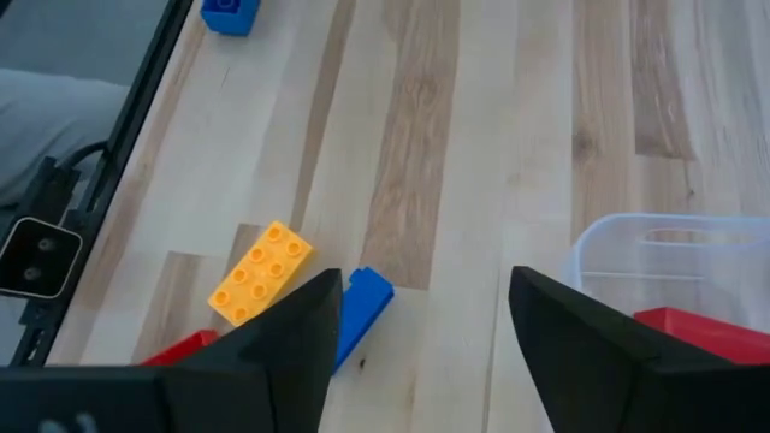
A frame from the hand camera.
Q: In 3D, how far are the fingertips from the yellow block at pixel (259,276), in m? Round it. Number only.
A: 0.15
Q: Before approaching the blue block at pixel (362,302), how far must I move horizontally and vertically to be lined up, in m? Round it.
A: 0.03 to the left / 0.06 down
Q: Along the direction of approach, how far does the blue block at pixel (362,302) lie ahead of the tips, in m? Round it. Number only.
A: 0.09
